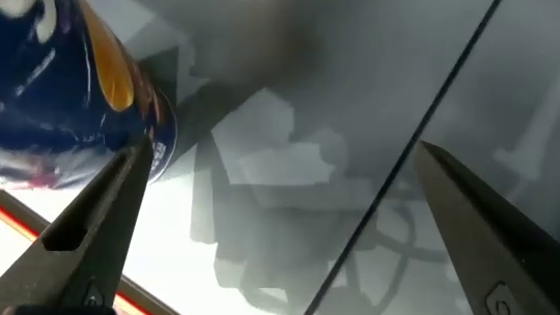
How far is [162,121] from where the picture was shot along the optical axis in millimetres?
155

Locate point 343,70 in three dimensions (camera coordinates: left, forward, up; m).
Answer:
(-0.035, 0.190, 0.048)

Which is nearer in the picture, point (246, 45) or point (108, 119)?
point (108, 119)

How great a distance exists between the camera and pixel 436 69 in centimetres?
19.3

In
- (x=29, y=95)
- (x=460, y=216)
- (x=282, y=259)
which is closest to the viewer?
(x=29, y=95)

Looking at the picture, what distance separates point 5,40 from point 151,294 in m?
0.143

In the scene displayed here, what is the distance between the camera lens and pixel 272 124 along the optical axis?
0.183 m

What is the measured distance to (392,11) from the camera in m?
0.197

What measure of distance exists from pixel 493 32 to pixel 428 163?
5.31 inches

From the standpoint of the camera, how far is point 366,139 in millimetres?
184

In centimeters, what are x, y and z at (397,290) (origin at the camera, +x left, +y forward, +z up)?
(-5.8, 17.2, -6.6)

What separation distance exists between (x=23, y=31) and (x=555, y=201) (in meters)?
0.234

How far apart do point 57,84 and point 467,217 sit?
10.6cm

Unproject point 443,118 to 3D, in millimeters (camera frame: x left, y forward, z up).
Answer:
(-88, 189, 21)

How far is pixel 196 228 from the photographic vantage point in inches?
6.79

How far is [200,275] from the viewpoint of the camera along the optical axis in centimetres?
16.9

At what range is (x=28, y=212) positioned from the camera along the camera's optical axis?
0.175m

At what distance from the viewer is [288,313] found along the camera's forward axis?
168 millimetres

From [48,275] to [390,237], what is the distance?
0.498 ft

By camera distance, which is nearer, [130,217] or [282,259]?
[130,217]

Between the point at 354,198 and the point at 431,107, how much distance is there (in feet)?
0.220

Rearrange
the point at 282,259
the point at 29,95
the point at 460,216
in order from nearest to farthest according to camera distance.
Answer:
the point at 29,95 < the point at 460,216 < the point at 282,259
